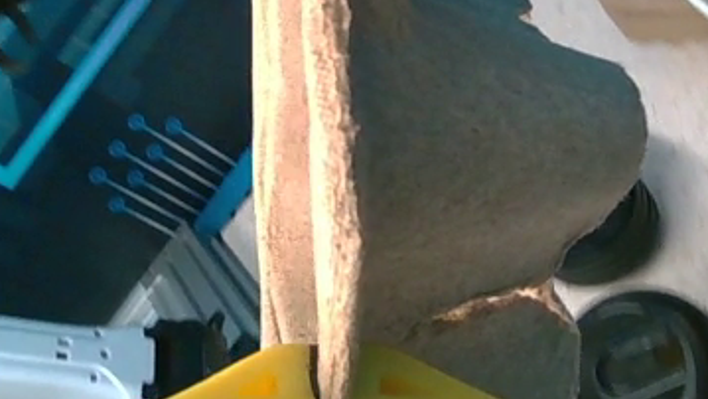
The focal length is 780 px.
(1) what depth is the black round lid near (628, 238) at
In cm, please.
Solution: Approx. 48.2 centimeters.
